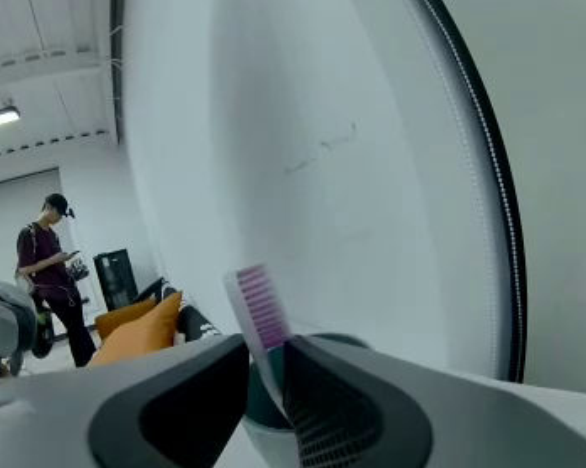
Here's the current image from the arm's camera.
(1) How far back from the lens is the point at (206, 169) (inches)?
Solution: approximately 19.7 inches
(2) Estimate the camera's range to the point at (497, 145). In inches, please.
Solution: approximately 9.0 inches
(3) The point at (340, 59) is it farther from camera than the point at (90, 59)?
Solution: no
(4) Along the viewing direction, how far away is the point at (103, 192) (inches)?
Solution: approximately 123.4 inches
